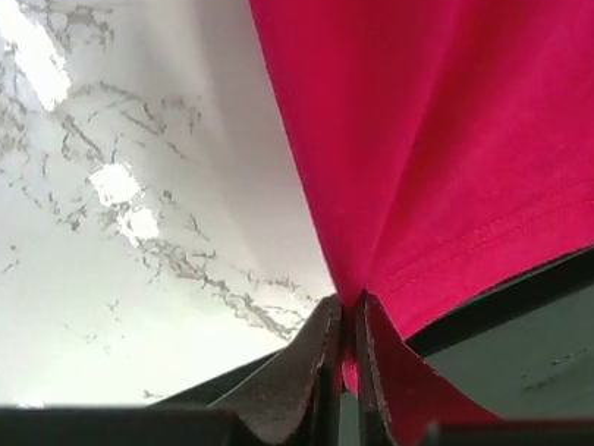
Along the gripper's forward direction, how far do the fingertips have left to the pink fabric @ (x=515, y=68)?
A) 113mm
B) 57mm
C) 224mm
B
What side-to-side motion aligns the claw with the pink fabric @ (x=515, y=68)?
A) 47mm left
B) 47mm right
B
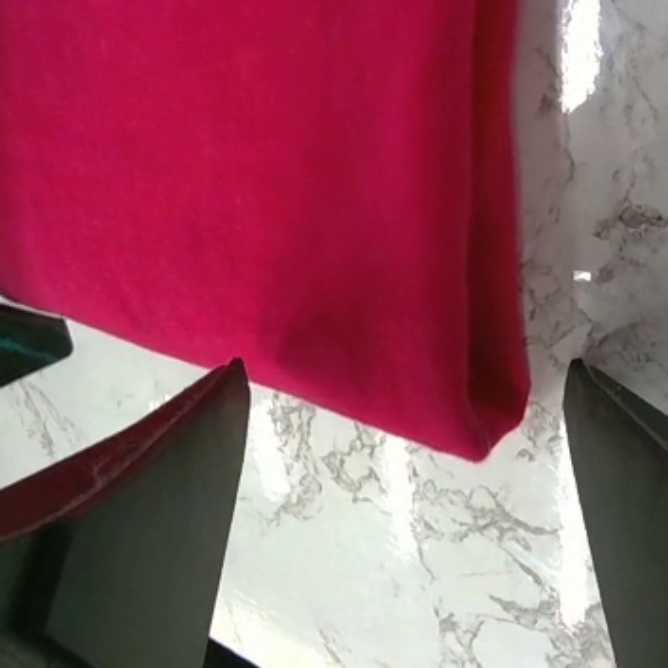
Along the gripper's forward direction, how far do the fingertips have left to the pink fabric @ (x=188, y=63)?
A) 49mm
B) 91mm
A
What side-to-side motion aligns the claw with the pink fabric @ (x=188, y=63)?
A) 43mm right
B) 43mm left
B
